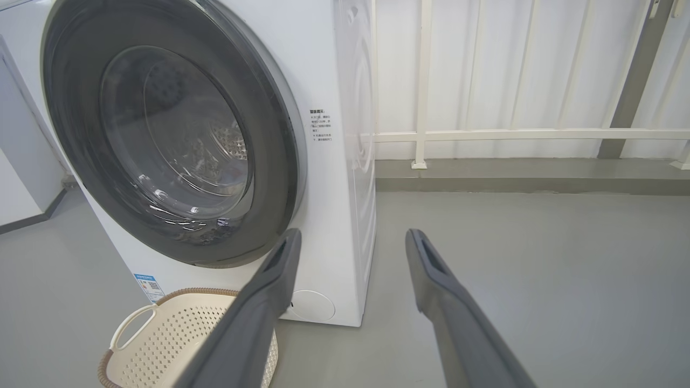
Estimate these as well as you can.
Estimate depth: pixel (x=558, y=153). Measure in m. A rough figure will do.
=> 1.18 m
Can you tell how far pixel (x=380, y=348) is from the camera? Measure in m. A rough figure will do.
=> 0.56 m
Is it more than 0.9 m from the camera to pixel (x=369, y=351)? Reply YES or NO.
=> NO
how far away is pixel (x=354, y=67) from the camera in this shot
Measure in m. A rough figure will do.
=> 0.43 m
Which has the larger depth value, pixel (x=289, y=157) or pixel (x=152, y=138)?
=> Pixel (x=152, y=138)
